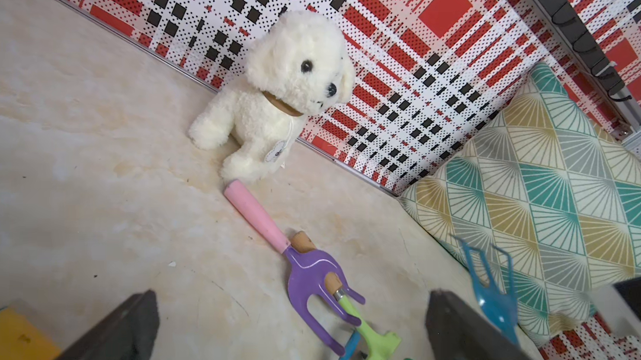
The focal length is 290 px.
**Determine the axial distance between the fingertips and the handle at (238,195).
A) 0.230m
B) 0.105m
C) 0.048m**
A)

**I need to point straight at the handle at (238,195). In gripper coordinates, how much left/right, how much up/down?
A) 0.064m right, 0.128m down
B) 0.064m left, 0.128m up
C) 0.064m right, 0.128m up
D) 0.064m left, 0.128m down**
D)

